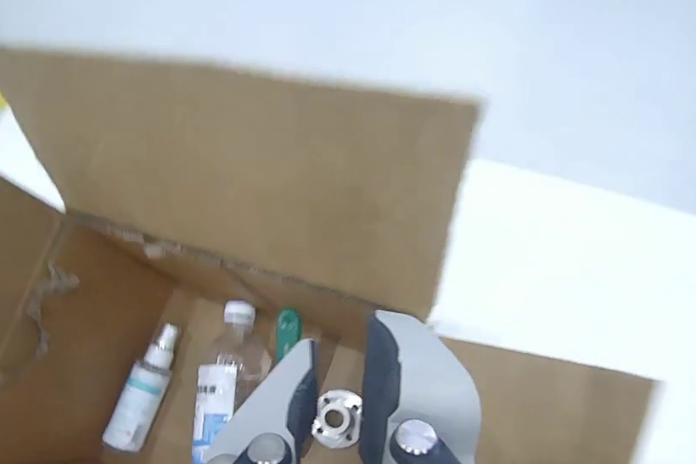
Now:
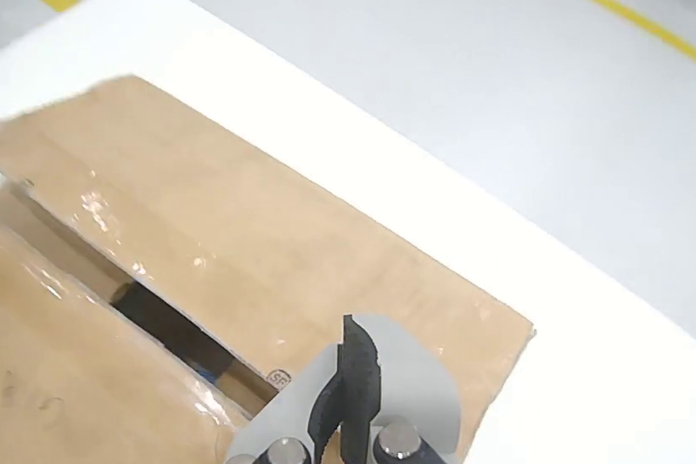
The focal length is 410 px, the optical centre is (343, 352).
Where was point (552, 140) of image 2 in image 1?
[491, 14]
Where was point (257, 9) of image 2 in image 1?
[157, 20]
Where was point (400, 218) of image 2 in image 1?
hidden
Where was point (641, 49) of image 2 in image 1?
out of view
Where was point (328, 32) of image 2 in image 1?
[230, 10]
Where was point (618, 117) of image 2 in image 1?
out of view
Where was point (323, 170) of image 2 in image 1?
hidden
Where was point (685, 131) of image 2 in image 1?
out of view
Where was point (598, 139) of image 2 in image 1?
out of view
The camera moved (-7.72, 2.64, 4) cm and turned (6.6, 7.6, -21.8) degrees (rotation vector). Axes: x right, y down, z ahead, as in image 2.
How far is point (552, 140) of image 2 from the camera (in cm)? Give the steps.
Match in image 1: (491, 14)
Lens distortion: too large to triangulate
Estimated depth: about 124.2 cm
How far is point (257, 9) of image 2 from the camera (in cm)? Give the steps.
Match in image 1: (157, 20)
Lens distortion: too large to triangulate
Estimated depth: about 142.3 cm
